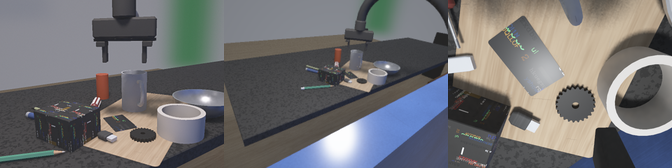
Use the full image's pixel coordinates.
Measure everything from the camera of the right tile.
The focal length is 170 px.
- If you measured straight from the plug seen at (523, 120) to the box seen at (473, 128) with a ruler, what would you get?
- 6.7 cm.
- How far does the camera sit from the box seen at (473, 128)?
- 17.9 cm.
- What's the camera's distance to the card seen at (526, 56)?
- 21.2 cm.
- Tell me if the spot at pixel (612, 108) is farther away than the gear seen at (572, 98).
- No.
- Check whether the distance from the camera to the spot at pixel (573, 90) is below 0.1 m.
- No.
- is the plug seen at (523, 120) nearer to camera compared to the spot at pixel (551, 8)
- No.
